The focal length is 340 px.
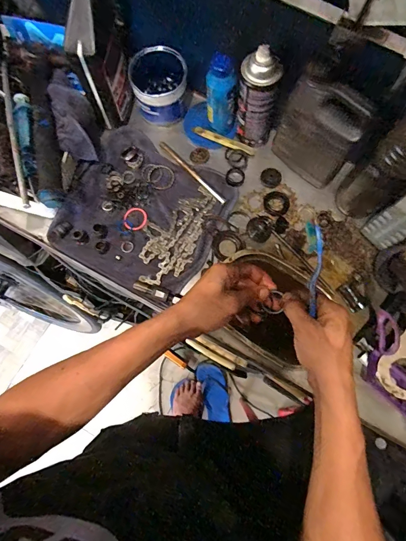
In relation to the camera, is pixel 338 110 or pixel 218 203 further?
pixel 218 203

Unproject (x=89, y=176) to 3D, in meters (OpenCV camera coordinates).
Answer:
(-0.211, -0.176, 0.637)

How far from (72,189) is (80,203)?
0.032 metres

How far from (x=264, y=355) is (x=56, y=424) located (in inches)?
11.80

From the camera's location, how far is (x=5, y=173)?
569 mm

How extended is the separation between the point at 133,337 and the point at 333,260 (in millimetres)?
393

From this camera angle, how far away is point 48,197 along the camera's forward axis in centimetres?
51.4

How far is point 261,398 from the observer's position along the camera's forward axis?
1350mm

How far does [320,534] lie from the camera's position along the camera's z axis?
0.342 m

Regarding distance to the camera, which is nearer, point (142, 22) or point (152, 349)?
point (152, 349)

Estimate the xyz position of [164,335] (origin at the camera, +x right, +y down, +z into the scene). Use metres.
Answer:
(-0.045, 0.076, 0.401)

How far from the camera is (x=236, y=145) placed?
2.141ft

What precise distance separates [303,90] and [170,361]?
106.5 centimetres

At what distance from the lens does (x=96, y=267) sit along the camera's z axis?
0.582 m

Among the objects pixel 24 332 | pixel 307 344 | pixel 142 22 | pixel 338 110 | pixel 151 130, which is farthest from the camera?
pixel 24 332

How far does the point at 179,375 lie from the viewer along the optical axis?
4.335 ft

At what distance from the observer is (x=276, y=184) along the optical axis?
636 mm

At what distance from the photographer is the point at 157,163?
0.648m

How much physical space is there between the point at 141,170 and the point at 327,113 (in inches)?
13.14

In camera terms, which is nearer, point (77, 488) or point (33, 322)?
point (77, 488)

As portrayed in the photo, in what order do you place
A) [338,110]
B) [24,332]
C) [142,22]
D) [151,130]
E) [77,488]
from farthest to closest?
[24,332], [151,130], [142,22], [338,110], [77,488]

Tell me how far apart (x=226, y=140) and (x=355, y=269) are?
0.338 m

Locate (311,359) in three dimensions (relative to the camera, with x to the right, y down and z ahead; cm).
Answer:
(12.6, 10.3, 39.6)
